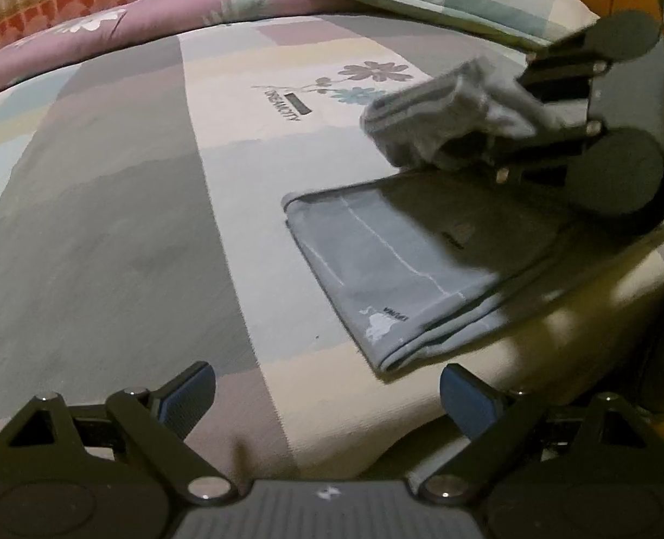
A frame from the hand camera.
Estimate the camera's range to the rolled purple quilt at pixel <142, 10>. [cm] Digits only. 74.5
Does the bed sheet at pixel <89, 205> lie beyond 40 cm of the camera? No
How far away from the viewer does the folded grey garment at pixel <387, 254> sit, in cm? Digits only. 24.8
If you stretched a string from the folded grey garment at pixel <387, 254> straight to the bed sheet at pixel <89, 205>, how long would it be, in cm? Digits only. 25.4
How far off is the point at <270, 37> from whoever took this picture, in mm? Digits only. 687
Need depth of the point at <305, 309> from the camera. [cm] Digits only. 22.8
